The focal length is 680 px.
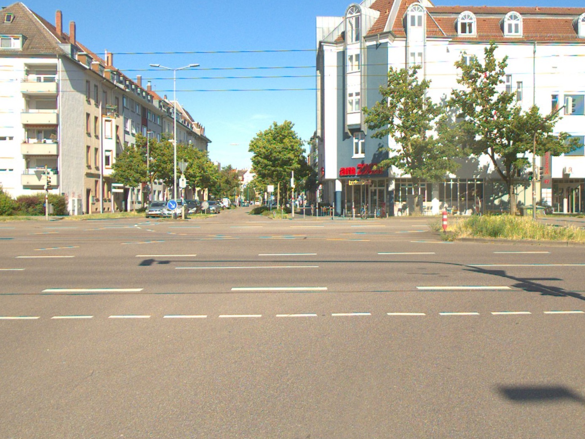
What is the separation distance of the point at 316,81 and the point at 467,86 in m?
14.1

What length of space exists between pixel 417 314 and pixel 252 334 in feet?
7.49

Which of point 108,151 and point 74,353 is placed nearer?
point 74,353

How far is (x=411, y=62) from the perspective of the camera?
54310 millimetres

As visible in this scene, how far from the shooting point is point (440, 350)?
6.70 metres

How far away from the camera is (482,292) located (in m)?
10.2

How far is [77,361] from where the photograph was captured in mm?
6363

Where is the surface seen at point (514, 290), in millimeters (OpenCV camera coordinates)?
(3464, 1067, 10450)

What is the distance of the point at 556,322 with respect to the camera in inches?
311

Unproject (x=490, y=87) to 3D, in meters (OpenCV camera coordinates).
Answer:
(14.75, -9.38, 49.77)

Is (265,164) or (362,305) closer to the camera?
(362,305)

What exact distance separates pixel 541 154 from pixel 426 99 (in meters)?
9.42

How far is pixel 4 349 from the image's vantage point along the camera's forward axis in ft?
22.7

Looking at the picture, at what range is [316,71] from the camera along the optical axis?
193ft

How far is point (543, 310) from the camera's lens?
875cm

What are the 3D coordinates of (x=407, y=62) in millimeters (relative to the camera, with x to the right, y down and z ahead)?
(9286, -12066, 54365)

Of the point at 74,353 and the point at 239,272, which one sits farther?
the point at 239,272

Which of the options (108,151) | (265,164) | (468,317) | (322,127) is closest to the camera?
(468,317)

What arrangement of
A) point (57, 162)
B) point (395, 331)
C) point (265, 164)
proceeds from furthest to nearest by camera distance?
1. point (265, 164)
2. point (57, 162)
3. point (395, 331)

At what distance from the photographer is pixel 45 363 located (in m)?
6.42

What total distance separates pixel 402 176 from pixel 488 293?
45.2 m

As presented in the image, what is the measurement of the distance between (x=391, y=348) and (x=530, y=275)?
654cm

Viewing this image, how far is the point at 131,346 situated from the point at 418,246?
13.1 m
